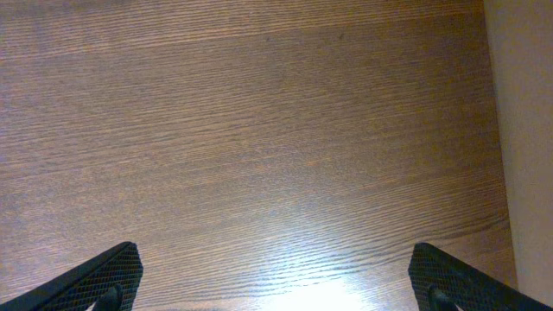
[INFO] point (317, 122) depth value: 30.1 cm
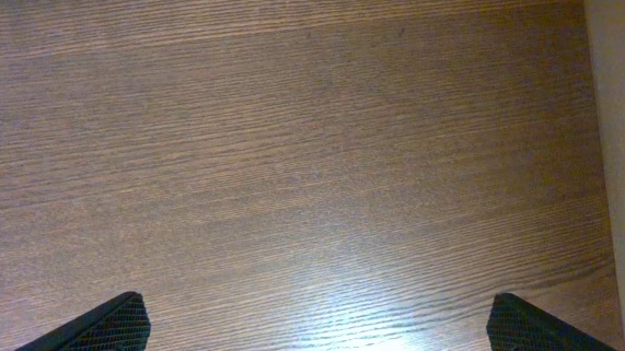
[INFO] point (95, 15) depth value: 26.2 cm
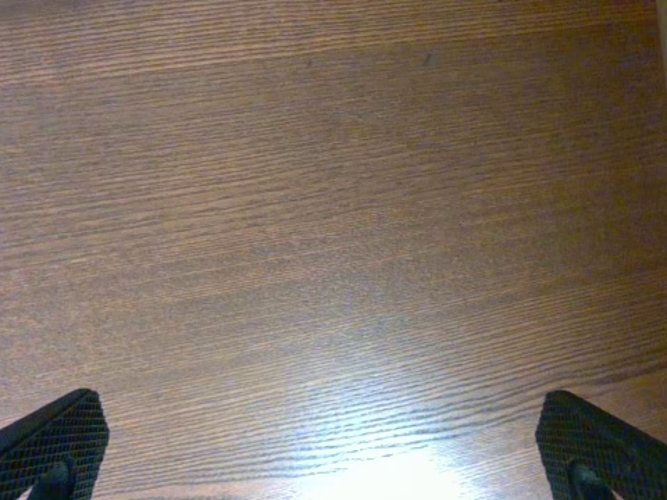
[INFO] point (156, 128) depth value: 26.8 cm
